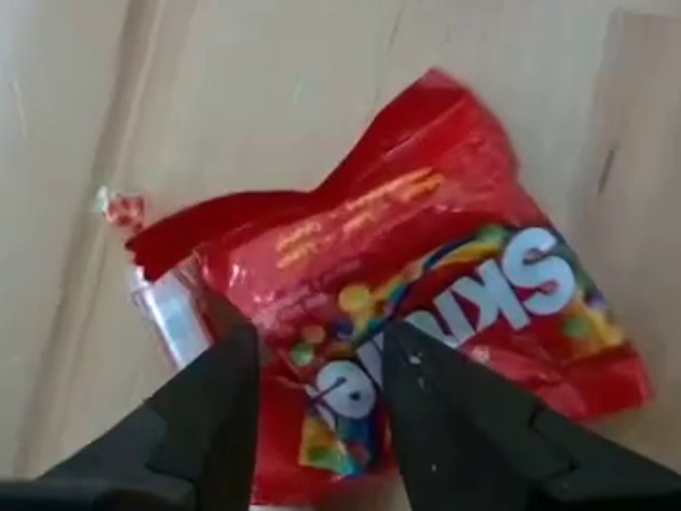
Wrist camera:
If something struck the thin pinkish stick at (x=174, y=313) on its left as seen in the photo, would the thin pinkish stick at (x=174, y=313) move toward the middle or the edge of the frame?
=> the middle
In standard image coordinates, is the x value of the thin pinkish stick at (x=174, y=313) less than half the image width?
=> yes
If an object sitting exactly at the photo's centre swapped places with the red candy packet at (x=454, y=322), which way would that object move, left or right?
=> right
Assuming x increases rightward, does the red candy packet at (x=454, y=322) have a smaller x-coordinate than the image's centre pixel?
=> no
